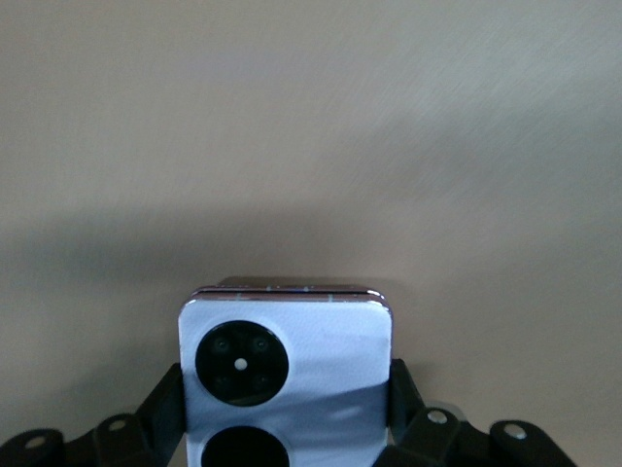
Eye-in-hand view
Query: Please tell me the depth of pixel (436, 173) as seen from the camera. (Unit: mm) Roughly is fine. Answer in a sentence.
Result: I'd estimate 140 mm.
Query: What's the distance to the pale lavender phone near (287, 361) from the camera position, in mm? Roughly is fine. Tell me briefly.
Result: 128 mm, roughly.
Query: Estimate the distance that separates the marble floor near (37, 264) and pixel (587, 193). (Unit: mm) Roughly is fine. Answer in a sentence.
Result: I don't see the marble floor anywhere in the frame.
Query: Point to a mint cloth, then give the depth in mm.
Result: I can't answer that: there isn't a mint cloth in the photo.
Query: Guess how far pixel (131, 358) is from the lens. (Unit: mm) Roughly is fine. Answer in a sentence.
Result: Pixel (131, 358) sits about 154 mm away.
